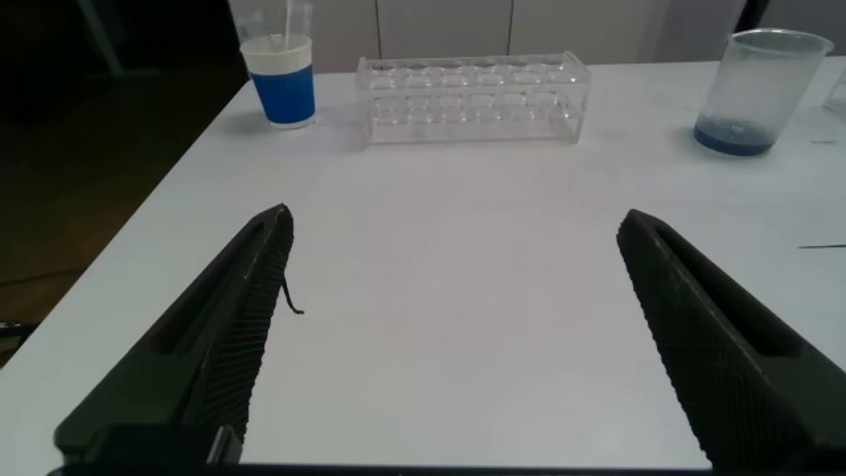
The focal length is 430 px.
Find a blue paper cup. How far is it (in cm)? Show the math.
Position in the image: (278, 65)
Edges: (275, 34), (280, 127)
Apparent size = sqrt((280 - 275)^2 + (127 - 34)^2) = 93 px
Actual size ≈ 9.9 cm
Depth = focal length * actual size / apparent size = 430 * 9.9 / 93 = 45.8 cm
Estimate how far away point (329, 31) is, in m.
1.233
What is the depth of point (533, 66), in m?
0.448
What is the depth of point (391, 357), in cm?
26.4
